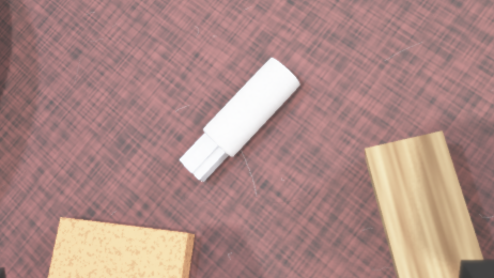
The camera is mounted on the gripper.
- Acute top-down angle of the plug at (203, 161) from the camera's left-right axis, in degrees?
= 46
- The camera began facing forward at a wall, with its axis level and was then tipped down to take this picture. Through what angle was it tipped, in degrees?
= 73
